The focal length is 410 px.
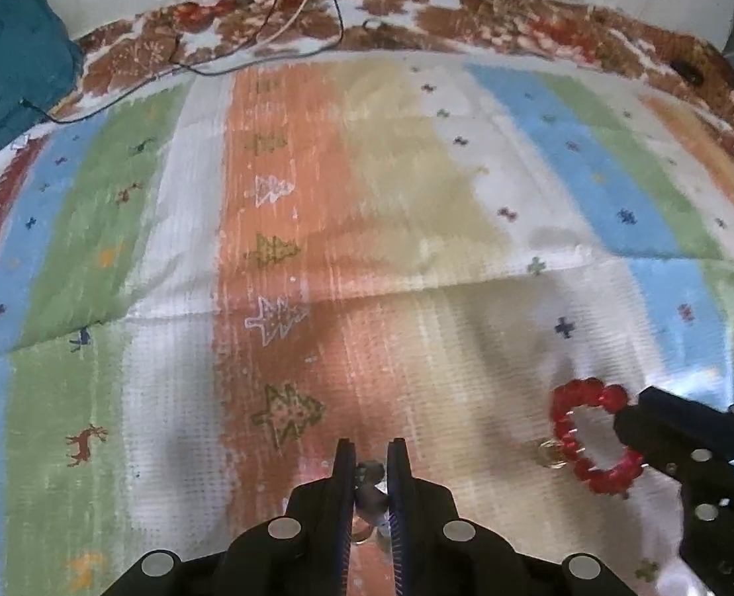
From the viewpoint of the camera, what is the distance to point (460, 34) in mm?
587

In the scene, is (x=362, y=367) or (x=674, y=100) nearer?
(x=362, y=367)

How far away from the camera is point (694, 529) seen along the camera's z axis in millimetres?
70

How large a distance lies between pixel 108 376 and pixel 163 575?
21.5 cm

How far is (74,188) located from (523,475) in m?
0.484

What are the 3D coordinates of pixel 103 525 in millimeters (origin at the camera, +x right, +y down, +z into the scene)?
(-154, 125, 171)

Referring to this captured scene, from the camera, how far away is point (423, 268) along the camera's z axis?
0.283 meters

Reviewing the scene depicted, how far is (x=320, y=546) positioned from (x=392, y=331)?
18.5cm

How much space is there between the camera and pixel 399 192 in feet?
1.084

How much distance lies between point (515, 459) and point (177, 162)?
38.3 cm

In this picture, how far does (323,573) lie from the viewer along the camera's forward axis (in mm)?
66

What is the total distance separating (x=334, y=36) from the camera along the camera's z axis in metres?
0.550

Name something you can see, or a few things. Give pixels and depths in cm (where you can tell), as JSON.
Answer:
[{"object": "striped cloth", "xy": [165, 289], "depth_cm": 26.7}, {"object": "pastel bead bracelet", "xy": [368, 492]}, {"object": "red bracelet", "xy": [588, 441]}]

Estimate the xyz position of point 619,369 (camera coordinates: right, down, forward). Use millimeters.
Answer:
(175, 44, 240)

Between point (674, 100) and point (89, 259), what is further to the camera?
point (674, 100)

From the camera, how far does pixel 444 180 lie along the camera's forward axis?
342mm

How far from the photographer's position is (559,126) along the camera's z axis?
428 millimetres

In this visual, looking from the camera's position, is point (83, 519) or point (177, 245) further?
point (177, 245)
